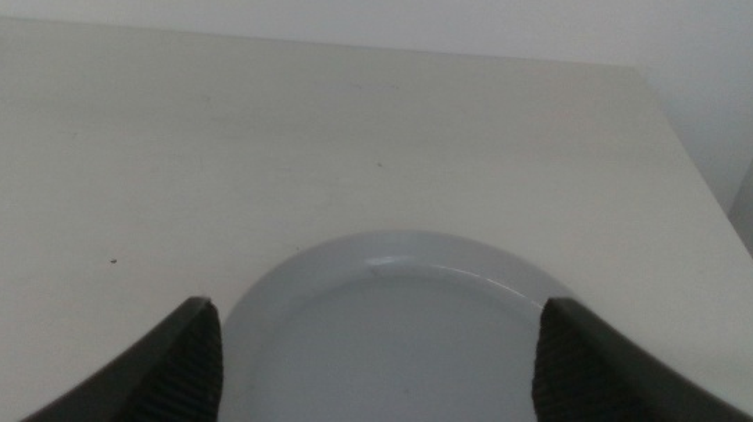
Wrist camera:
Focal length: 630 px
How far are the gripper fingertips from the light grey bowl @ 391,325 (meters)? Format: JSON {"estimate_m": 0.196}
